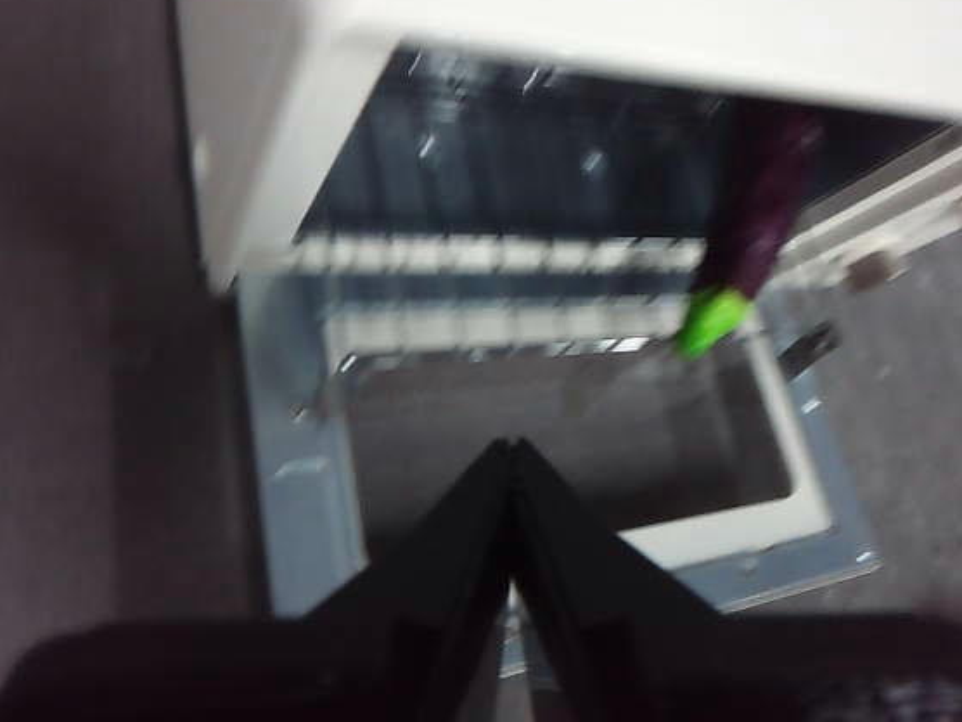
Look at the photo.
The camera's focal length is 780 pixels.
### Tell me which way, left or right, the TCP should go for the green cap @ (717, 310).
right

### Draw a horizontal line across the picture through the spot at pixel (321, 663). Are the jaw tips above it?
yes

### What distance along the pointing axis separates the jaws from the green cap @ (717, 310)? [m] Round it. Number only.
0.20

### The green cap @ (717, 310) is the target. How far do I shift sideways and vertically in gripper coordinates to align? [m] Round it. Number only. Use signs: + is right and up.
(0.08, -0.04)

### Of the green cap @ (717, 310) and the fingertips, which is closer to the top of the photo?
the green cap @ (717, 310)

